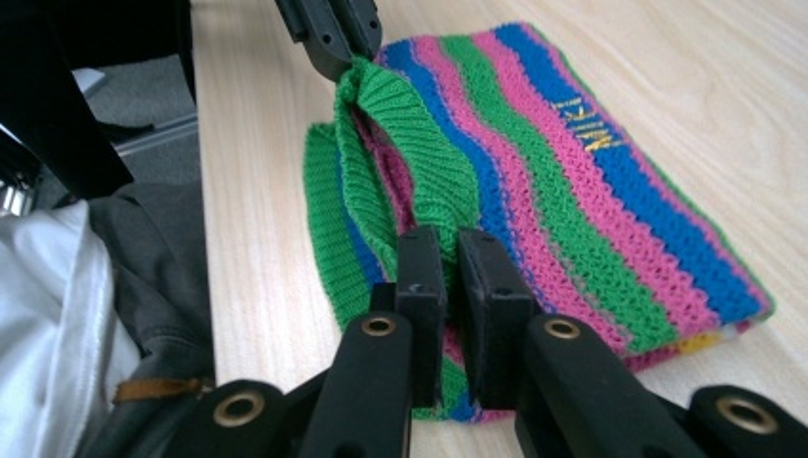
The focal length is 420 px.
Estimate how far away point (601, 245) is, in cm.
11.6
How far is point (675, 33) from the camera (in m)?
0.22
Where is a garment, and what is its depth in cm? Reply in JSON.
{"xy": [473, 140], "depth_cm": 16.7}
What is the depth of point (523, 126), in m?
0.17
